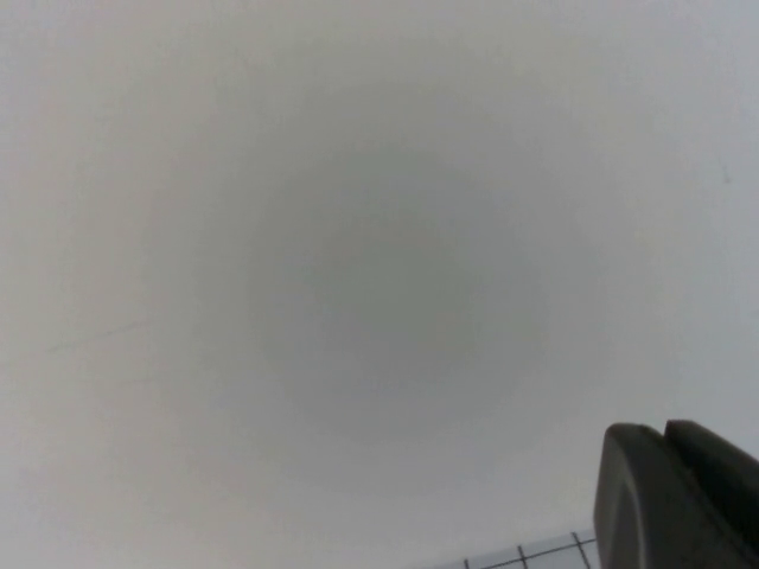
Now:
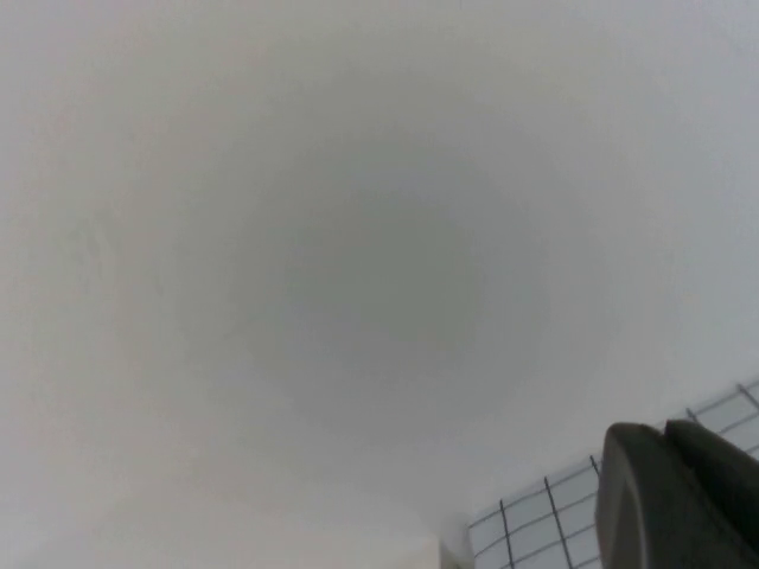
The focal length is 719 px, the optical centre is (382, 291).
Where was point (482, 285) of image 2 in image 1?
[397, 356]
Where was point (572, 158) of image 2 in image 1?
[530, 253]
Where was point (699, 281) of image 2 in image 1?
[616, 409]
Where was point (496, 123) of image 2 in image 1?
[462, 195]
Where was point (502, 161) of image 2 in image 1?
[457, 236]
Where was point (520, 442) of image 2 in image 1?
[388, 524]
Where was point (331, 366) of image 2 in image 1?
[205, 402]
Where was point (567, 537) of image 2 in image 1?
out of view
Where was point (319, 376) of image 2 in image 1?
[188, 408]
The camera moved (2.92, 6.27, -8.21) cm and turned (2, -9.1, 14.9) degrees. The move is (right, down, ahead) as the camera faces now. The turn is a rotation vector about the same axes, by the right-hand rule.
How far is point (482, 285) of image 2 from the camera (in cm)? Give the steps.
In image 1: (397, 356)
Lens distortion: small
Without the rotation = (397, 356) rotated by (-2, 9.1, -14.9) degrees = (532, 361)
Parallax in y = 361 - 285 = 76 px
Pixels from centre = 361 - 291 = 70 px
Depth = (focal length · move down - pixels from centre · move ahead) / parallax = (719 · 6.27 - 70 · (-8.21)) / 76 = (4508.13 - (-574.7)) / 76 = 5082.83 / 76 = 66.9 cm
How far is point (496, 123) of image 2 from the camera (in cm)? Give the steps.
In image 1: (462, 195)
Lens distortion: small
Without the rotation = (462, 195) rotated by (-2, 9.1, -14.9) degrees = (554, 185)
Parallax in y = 185 - 123 = 62 px
Pixels from centre = 185 - 291 = -106 px
Depth = (focal length · move down - pixels from centre · move ahead) / parallax = (719 · 6.27 - (-106) · (-8.21)) / 62 = (4508.13 - 870.26) / 62 = 3637.87 / 62 = 58.7 cm
